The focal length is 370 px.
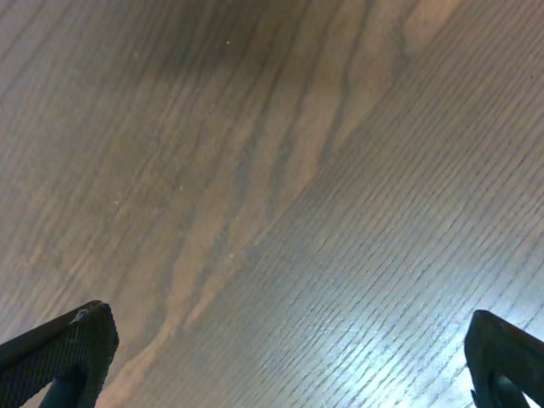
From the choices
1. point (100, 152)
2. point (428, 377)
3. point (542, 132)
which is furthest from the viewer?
point (100, 152)

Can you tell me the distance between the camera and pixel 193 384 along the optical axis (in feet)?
0.841

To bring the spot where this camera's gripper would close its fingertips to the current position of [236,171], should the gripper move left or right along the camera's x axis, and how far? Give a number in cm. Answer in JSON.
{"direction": "left", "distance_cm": 2.5}

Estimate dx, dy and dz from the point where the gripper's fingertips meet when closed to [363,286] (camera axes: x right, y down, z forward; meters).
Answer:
(0.053, 0.016, 0.130)

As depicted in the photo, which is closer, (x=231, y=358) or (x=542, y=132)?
(x=542, y=132)

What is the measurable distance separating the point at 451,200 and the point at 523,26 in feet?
0.327

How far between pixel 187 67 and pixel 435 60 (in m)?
0.146

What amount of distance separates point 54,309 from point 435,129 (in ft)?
0.933

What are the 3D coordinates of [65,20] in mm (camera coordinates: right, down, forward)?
(-134, -119, 241)

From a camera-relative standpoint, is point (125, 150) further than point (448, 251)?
Yes

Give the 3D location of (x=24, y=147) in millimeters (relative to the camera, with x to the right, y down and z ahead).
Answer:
(-171, -39, 258)

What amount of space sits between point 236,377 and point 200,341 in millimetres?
35

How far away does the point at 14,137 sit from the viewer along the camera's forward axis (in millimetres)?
259

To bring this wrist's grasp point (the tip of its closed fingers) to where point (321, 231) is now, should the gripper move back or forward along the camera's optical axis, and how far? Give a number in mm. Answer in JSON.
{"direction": "forward", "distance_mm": 131}

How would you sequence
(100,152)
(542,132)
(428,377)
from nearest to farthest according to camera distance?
1. (542,132)
2. (428,377)
3. (100,152)

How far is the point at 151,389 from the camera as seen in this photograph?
0.263 metres

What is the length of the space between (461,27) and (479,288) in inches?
5.85

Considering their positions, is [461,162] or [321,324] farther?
[321,324]

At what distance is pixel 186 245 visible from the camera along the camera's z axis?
0.244m

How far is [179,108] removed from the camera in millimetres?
233

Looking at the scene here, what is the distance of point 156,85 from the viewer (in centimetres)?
23.4

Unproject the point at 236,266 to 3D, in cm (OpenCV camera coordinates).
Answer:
(-2.3, 4.1, 23.9)

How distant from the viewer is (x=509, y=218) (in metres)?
0.204

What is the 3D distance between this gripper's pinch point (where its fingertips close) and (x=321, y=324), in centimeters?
14.7

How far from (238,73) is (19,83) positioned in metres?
0.153

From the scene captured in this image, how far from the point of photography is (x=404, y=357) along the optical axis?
0.226m

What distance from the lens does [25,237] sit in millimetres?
267
